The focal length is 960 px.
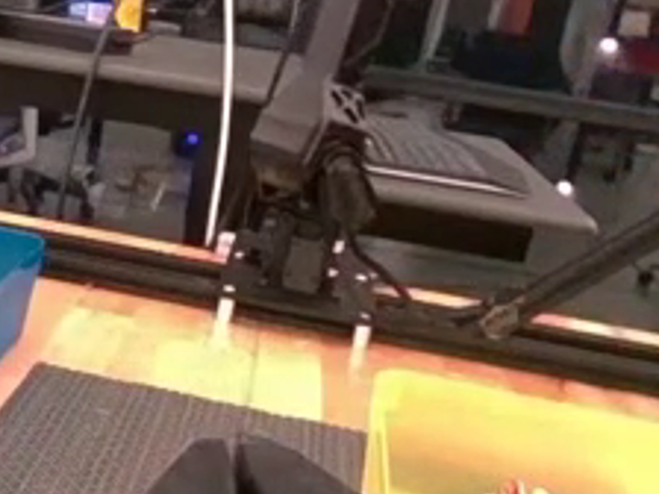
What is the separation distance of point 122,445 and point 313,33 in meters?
0.369

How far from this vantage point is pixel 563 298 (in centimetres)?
77.2

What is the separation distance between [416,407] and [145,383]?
178 millimetres

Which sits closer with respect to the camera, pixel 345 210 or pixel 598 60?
pixel 345 210

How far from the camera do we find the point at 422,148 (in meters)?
1.268

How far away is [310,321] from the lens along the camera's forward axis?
2.542 feet

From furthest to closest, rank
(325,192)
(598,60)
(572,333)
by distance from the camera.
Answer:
(598,60)
(572,333)
(325,192)

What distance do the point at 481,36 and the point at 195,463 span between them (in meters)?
3.810

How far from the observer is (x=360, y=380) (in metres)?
0.678

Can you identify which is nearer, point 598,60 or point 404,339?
point 404,339

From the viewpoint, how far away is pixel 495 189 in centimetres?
111.3

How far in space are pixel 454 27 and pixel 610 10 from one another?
54.1 centimetres

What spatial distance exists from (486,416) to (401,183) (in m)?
0.598

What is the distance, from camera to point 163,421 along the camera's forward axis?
0.541m

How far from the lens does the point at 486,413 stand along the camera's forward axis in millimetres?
508

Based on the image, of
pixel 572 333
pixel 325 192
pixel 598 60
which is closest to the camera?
pixel 325 192

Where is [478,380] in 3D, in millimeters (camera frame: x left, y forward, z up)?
(-104, 734, -99)

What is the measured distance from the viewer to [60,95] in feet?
3.448

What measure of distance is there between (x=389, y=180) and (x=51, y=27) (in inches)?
17.91

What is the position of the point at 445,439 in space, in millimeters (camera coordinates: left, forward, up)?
(-57, 509, -100)

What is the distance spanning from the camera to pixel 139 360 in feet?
2.048

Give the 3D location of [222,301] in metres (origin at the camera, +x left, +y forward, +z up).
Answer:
(0.086, 0.756, -0.043)
